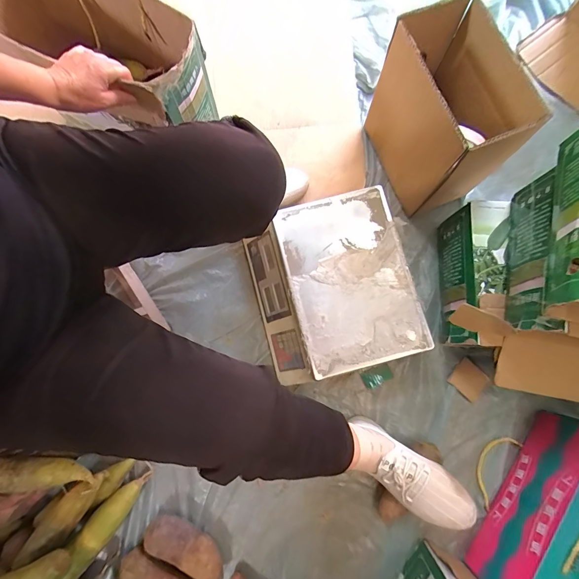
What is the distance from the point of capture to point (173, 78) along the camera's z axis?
512 mm

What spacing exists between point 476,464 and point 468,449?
1.25 inches

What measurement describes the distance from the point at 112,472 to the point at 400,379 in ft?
1.99

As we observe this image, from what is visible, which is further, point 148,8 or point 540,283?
point 148,8

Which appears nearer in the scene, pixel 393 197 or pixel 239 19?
pixel 393 197

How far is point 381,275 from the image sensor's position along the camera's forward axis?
2.006 feet

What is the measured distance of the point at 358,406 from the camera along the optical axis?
679mm

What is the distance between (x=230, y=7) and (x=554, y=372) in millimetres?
1287

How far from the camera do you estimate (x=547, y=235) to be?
48.8 cm

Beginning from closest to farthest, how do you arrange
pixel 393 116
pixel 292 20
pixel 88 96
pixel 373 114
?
1. pixel 88 96
2. pixel 393 116
3. pixel 373 114
4. pixel 292 20

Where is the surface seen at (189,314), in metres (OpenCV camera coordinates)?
(-0.218, 0.055, 0.699)

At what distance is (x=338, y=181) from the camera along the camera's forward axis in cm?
77.3

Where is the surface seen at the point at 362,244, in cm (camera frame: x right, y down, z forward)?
(14.1, -8.8, 62.4)

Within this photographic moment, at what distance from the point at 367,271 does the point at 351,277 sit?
3.4 centimetres

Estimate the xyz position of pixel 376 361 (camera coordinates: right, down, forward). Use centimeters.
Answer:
(15.8, 13.1, 58.7)

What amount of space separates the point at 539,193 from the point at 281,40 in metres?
0.82

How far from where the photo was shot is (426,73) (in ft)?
1.67

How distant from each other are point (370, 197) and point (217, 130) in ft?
1.28

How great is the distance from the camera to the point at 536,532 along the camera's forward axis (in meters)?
0.53

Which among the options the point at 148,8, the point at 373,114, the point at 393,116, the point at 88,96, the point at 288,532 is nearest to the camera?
the point at 88,96

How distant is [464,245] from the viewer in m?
0.62

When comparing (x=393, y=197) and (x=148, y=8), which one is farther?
(x=393, y=197)

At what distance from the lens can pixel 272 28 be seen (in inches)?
37.62
